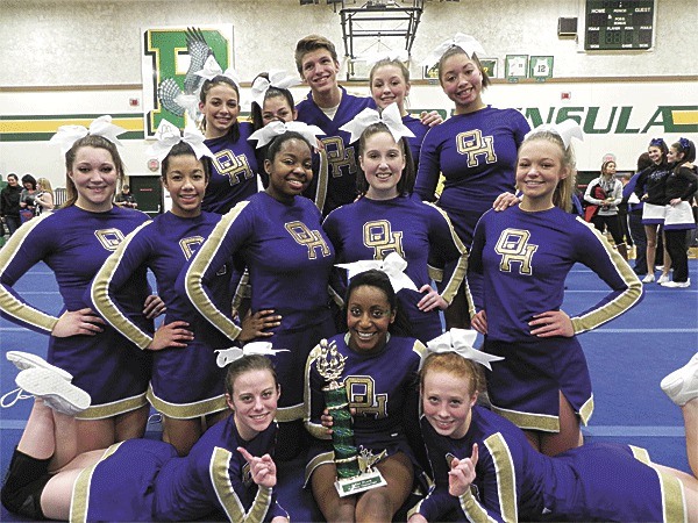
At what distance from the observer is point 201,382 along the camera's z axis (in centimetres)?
295

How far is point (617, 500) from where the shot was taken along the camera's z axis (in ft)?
7.67

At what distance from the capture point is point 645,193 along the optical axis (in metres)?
8.40

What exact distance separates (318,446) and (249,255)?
97cm

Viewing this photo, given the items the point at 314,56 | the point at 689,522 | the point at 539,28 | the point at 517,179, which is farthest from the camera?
the point at 539,28

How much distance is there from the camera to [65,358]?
2920 mm

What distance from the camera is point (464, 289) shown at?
3.52m

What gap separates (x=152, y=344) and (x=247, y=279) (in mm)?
634

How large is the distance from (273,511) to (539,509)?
1038mm

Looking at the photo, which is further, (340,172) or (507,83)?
(507,83)

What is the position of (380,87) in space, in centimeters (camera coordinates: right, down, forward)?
(20, -107, 376)

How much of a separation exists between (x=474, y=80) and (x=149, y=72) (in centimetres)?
1326

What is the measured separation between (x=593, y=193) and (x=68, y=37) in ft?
41.8

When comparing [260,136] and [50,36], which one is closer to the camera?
[260,136]

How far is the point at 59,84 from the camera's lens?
49.7 feet

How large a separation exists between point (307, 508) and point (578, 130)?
2.16 metres

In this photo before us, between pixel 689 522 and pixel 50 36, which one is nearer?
pixel 689 522

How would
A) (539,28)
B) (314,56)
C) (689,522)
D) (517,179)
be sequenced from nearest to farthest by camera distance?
(689,522) < (517,179) < (314,56) < (539,28)

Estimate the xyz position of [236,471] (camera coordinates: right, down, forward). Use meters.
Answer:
(-0.43, 0.81, 2.35)

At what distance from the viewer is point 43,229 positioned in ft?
9.55

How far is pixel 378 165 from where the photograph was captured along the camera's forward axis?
9.68 feet

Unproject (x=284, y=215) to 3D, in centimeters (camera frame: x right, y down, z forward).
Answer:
(-32, -23, 302)

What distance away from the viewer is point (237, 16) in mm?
14523
